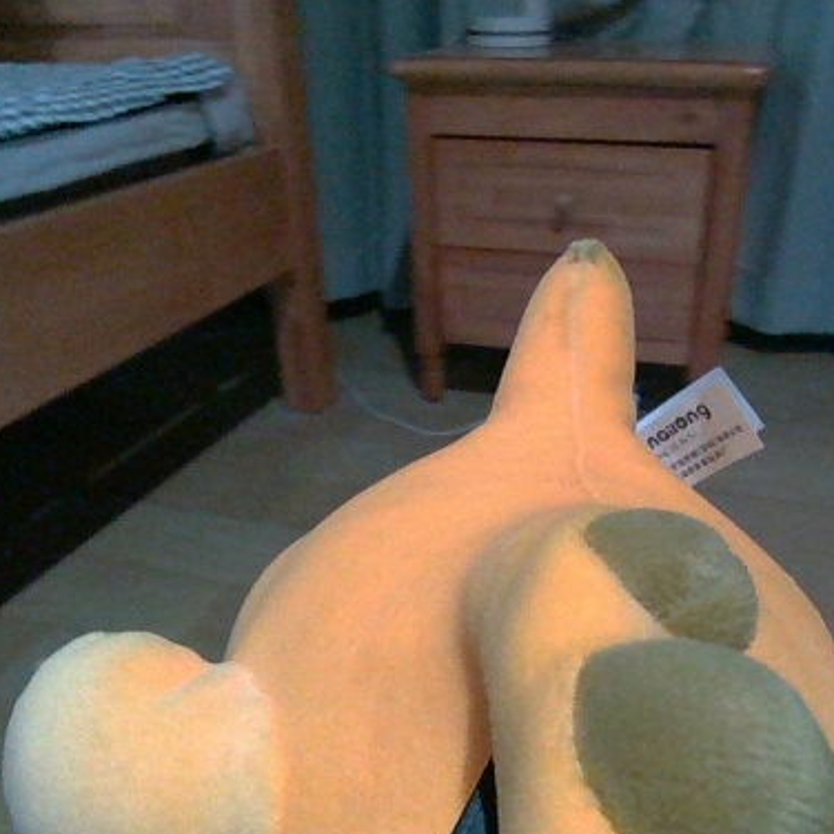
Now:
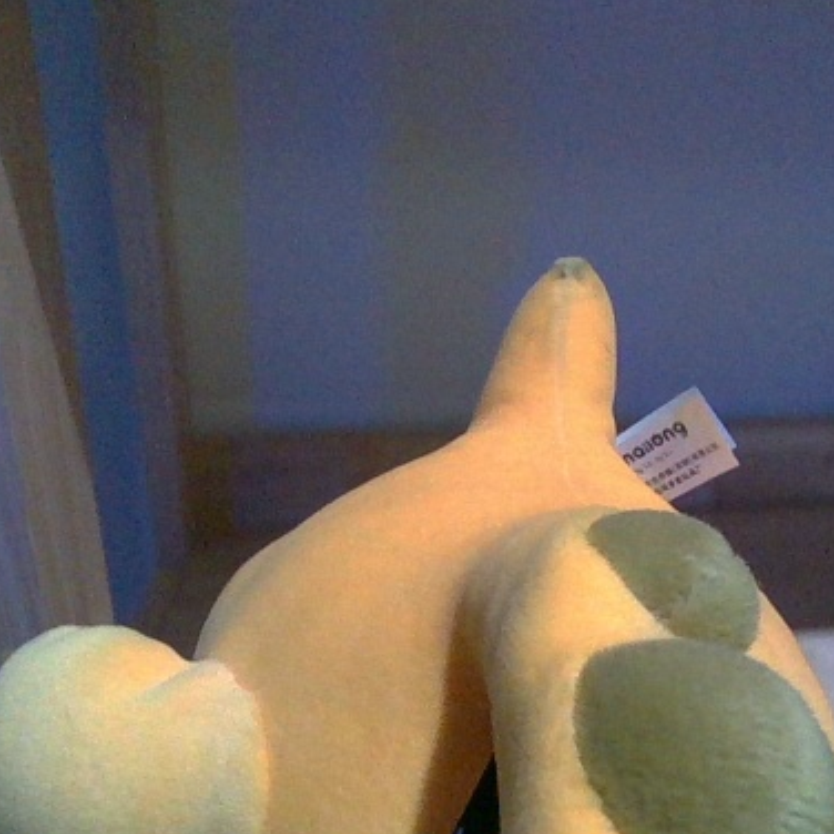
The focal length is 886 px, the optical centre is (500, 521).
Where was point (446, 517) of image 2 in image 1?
moved
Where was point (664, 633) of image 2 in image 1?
moved
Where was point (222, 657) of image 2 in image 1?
moved
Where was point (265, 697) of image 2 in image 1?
moved
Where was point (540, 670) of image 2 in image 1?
moved
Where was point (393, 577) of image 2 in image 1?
moved
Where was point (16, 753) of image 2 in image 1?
moved
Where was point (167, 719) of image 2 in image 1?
moved
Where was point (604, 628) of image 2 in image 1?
moved
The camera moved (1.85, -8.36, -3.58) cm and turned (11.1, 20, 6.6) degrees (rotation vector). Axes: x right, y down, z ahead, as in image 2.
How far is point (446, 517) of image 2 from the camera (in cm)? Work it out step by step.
Match in image 1: it moved, so can't triangulate
Estimated depth ≈ 14.1 cm
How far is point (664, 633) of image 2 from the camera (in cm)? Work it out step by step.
Match in image 1: it moved, so can't triangulate
Estimated depth ≈ 7.6 cm
